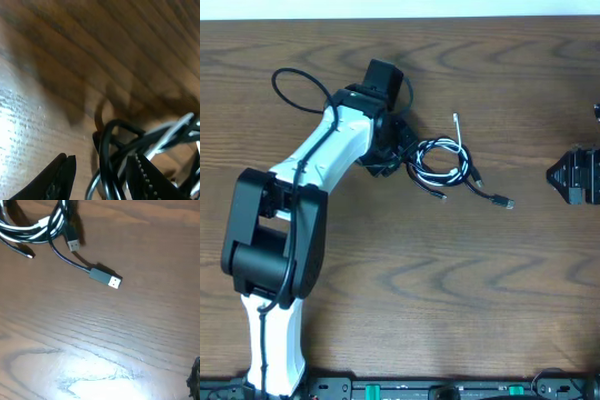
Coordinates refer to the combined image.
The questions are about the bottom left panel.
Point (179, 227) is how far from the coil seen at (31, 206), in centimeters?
20.0 centimeters.
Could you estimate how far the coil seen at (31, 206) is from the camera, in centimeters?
35.5 centimeters.
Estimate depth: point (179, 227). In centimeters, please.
30.5 centimeters.
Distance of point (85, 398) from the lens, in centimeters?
34.1 centimeters.
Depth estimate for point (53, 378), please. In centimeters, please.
35.3 centimeters.
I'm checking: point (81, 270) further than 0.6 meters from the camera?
No.
